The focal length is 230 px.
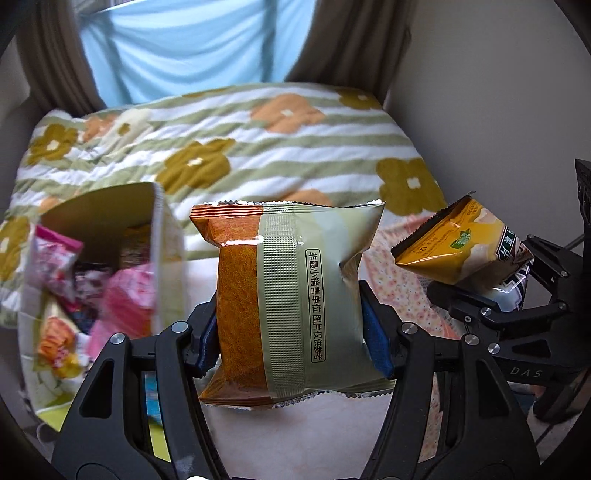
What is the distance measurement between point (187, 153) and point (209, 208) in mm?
684

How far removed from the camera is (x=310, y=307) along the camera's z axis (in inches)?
3.01

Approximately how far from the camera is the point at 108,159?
0.65 metres

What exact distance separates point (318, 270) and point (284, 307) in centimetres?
1.8

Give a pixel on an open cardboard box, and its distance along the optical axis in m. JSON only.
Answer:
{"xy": [111, 236], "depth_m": 0.271}

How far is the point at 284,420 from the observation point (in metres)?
0.21

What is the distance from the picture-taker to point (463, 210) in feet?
0.47

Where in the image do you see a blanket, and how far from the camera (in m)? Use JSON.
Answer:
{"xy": [237, 148], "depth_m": 0.696}

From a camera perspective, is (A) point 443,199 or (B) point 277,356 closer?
(B) point 277,356

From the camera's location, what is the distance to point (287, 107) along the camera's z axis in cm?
83.4

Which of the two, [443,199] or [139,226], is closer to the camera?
[139,226]

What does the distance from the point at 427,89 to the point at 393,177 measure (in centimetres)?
54.7

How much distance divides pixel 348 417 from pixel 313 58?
1300 mm

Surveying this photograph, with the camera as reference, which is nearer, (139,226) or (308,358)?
(308,358)

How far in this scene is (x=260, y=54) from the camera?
100.1 cm

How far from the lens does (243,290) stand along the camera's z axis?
0.264 feet

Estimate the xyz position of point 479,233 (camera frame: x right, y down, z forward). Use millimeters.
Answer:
(122, 5, 114)

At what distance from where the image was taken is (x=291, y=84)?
928mm

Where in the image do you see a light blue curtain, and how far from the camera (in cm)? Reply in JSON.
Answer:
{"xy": [192, 43], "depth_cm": 83.1}

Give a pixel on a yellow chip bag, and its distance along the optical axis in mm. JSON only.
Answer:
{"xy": [458, 250], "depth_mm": 111}

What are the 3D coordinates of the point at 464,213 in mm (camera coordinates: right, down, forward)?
(131, -9, 141)
